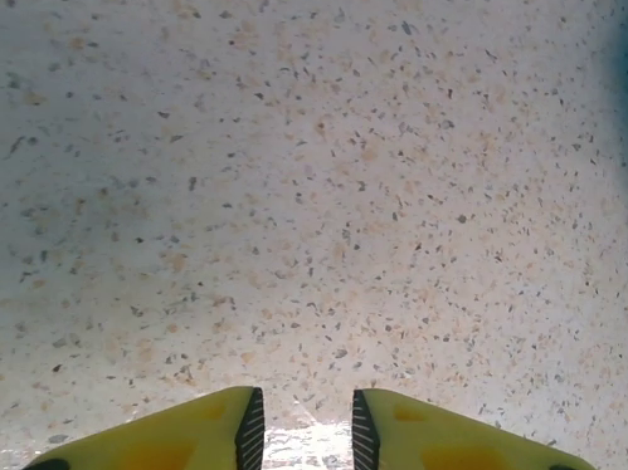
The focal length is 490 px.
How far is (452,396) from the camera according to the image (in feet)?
0.632

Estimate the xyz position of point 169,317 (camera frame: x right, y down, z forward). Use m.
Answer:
(-0.044, 0.025, 0.147)

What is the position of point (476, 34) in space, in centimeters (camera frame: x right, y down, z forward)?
(6.4, -7.9, 19.2)

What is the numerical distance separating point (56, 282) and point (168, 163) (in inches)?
1.81

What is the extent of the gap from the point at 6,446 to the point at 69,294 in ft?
0.144

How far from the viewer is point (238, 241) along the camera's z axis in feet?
0.510

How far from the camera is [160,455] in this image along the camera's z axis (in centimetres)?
7.0

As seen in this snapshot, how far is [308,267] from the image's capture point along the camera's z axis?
16.6 cm

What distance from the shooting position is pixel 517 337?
206 millimetres

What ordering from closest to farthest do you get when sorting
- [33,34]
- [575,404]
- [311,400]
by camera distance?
[33,34] < [311,400] < [575,404]

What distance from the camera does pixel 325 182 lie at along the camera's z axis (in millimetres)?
167

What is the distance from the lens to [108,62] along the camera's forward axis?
0.138 m

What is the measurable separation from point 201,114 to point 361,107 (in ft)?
0.185

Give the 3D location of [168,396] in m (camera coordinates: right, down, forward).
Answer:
(-0.045, 0.049, 0.148)

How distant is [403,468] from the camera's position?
2.48 inches

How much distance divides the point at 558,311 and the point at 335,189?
0.393 feet

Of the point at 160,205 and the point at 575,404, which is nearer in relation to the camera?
the point at 160,205

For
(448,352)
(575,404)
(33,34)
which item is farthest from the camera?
(575,404)

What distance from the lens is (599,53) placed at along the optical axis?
0.725ft

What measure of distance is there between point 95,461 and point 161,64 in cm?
11.6

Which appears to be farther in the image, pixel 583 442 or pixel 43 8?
pixel 583 442

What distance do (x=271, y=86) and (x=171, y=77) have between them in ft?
0.103

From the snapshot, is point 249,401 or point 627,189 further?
point 627,189
